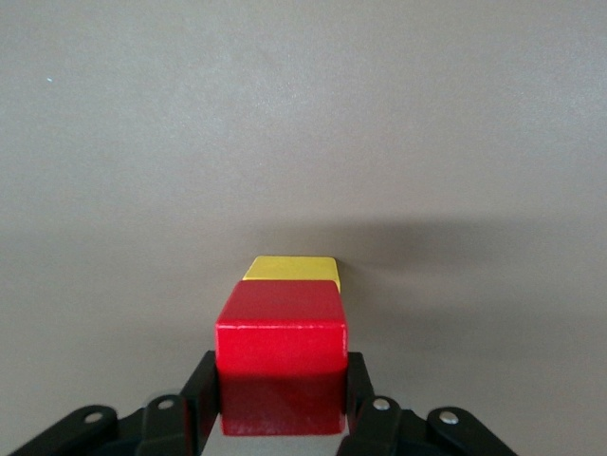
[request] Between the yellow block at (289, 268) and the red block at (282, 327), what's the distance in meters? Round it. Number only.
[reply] 0.07
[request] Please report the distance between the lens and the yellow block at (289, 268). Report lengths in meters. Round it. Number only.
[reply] 0.21
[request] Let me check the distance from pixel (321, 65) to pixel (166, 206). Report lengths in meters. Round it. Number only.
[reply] 0.13
